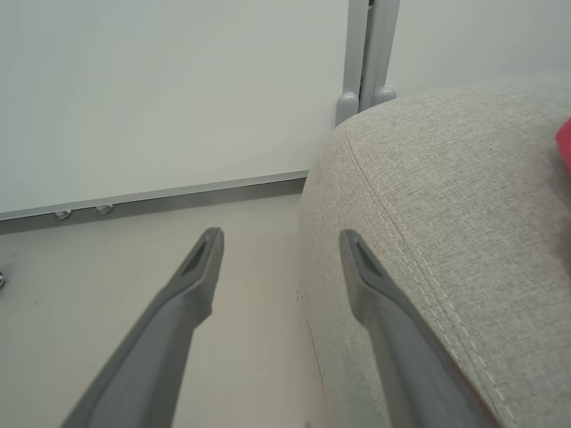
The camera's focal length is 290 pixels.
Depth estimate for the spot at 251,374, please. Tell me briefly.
Approximately 0.401 m.
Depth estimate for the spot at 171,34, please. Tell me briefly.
Approximately 0.398 m.
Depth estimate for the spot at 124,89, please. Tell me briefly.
Approximately 0.438 m.
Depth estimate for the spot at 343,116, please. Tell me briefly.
Approximately 0.521 m.
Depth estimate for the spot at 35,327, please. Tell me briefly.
Approximately 0.456 m.
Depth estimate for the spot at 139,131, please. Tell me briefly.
Approximately 0.489 m.
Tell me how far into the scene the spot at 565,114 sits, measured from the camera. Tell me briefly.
It's roughly 0.190 m from the lens.
